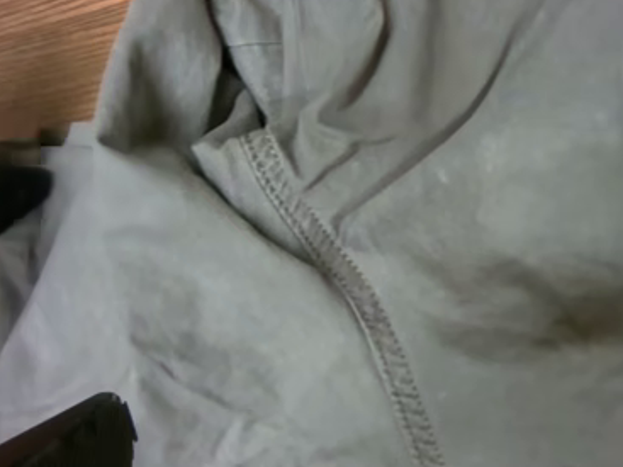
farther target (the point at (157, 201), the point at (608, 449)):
The point at (157, 201)
